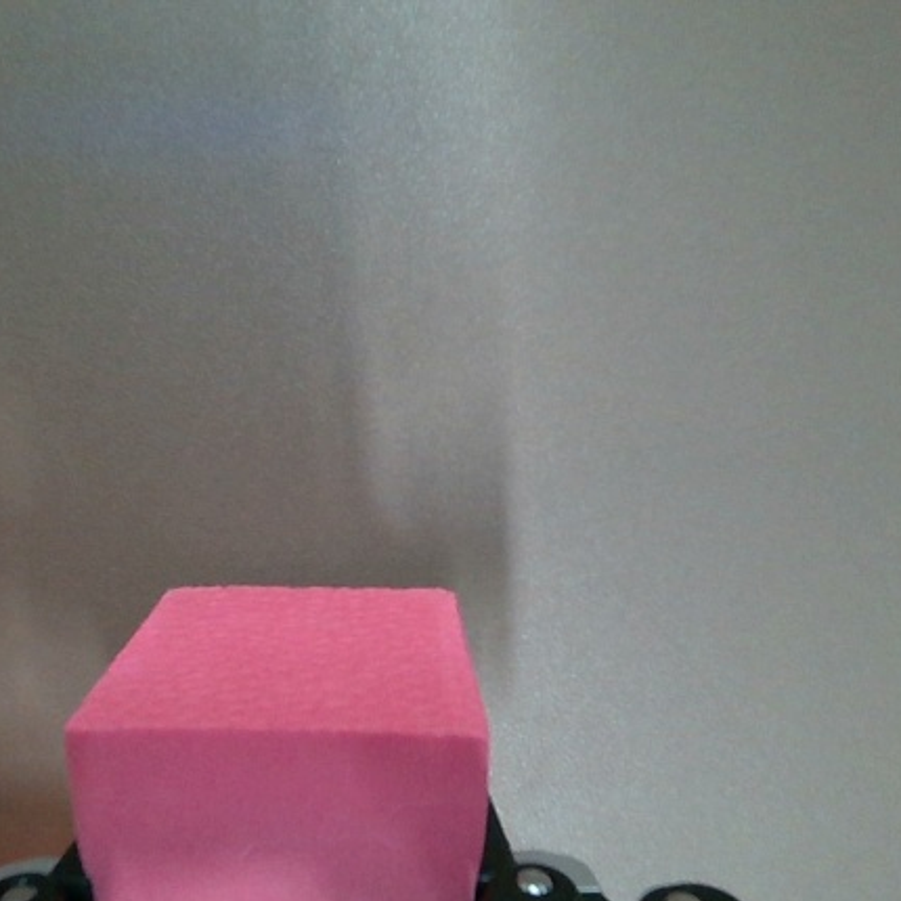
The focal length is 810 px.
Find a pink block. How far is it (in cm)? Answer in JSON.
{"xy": [277, 753], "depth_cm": 10.7}
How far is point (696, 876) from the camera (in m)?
0.19
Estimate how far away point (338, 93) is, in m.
0.17
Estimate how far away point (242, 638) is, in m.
0.14
